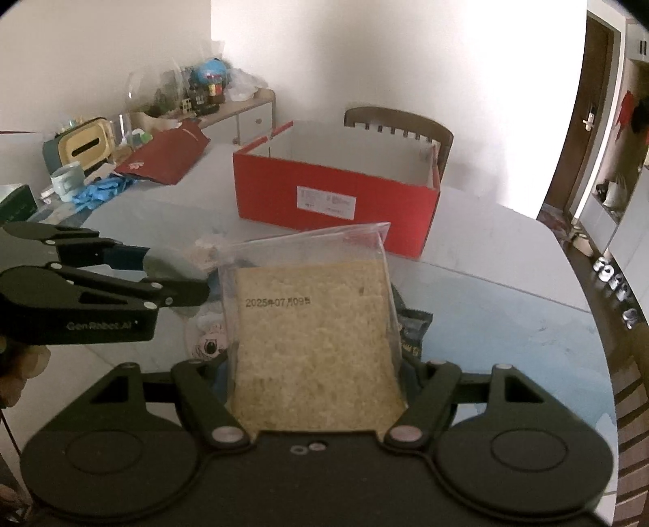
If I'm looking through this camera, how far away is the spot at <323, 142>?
The spot at <323, 142> lies at roughly 537 mm from the camera.
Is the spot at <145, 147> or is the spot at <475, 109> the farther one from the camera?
Comparing the spot at <145, 147> with the spot at <475, 109>, the object at greater depth is the spot at <475, 109>.
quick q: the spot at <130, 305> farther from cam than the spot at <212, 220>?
No.
